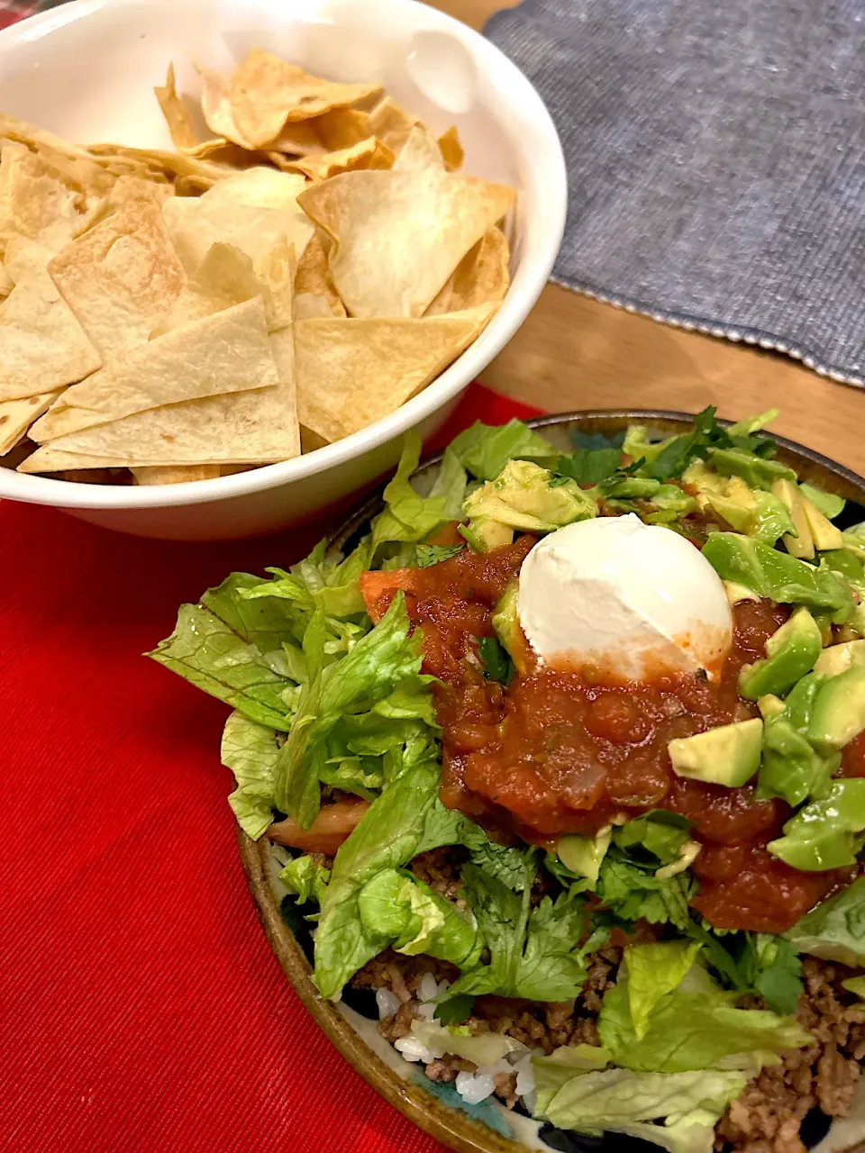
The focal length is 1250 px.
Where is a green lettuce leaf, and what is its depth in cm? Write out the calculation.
Position in the image: (363, 864)
Edge pixels: (317, 986), (432, 744)
Size in the image = √((432 − 317)² + (986 − 744)²) = 268 px
Real size ≈ 5.8 cm
Depth = focal length × real size / size in the image = 1250 × 5.8 / 268 = 27.1 cm
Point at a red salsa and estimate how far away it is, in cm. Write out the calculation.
Position in the image: (596, 742)
Edge pixels: (361, 584), (828, 892)
Size in the image = √((828 − 361)² + (892 − 584)²) = 559 px
Real size ≈ 11.7 cm
Depth = focal length × real size / size in the image = 1250 × 11.7 / 559 = 26.2 cm
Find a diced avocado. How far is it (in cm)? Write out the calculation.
Position in the image: (530, 499)
Edge pixels: (466, 497), (596, 503)
Size in the image = √((596 − 466)² + (503 − 497)²) = 130 px
Real size ≈ 3.2 cm
Depth = focal length × real size / size in the image = 1250 × 3.2 / 130 = 30.8 cm
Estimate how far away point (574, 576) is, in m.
0.266
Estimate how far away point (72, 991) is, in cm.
30.6
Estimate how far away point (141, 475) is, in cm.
32.6
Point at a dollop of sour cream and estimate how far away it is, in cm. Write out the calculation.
Position in the image: (623, 601)
Edge pixels: (519, 577), (732, 626)
Size in the image = √((732 − 519)² + (626 − 577)²) = 219 px
Real size ≈ 4.6 cm
Depth = focal length × real size / size in the image = 1250 × 4.6 / 219 = 26.3 cm
